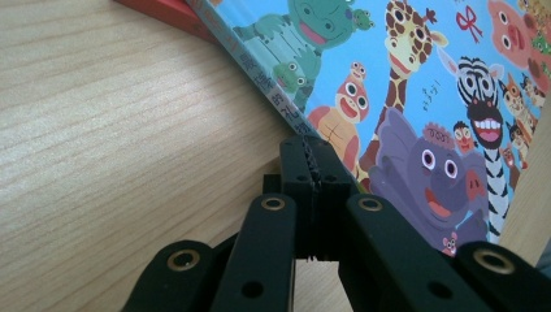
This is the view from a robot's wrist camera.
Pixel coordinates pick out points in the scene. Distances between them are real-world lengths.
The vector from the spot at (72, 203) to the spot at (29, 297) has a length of 0.025 m.
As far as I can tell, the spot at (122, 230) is 0.085 m from the camera.
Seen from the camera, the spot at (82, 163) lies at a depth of 0.083 m.
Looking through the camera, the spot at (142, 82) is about 0.095 m away.
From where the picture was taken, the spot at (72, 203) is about 0.081 m away.
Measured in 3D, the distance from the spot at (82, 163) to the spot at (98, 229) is 0.020 m.
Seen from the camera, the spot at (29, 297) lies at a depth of 0.073 m.
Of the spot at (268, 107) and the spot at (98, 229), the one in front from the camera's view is the spot at (98, 229).
